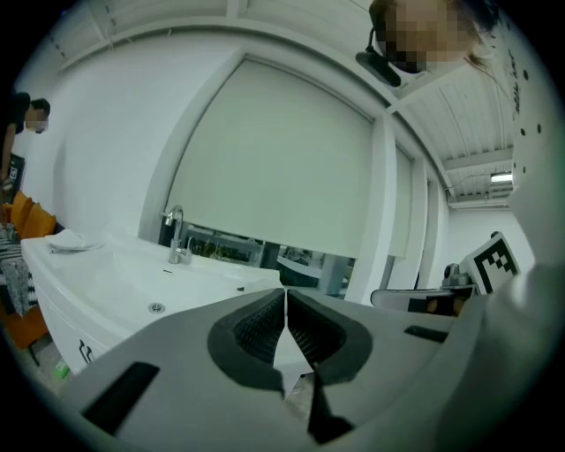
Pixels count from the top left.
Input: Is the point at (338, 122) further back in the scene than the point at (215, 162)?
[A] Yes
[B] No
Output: A
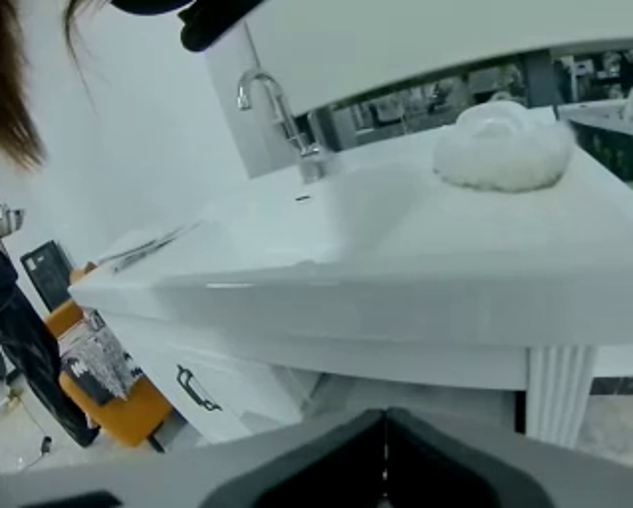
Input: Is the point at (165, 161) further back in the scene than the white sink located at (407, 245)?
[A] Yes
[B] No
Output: A
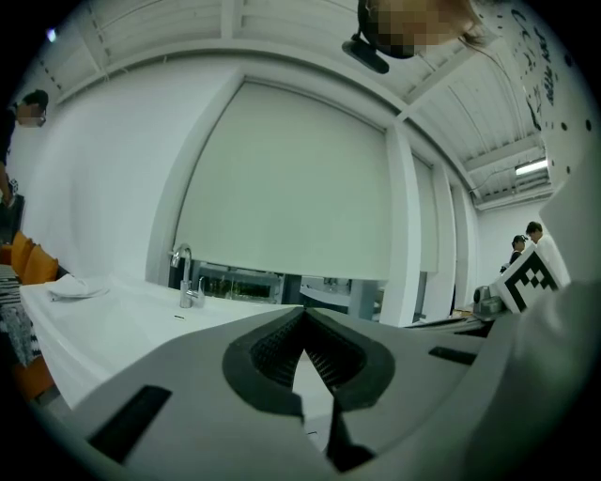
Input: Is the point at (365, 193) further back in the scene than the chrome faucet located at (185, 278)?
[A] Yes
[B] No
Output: A
